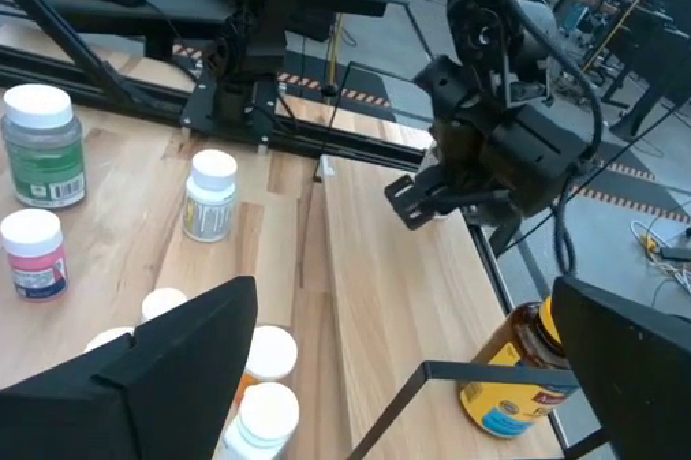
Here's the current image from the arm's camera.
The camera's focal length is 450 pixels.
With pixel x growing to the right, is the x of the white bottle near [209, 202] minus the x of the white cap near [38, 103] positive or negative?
positive
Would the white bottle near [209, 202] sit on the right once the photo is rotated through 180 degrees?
yes
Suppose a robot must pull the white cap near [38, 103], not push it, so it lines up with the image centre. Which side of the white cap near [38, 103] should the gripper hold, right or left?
right
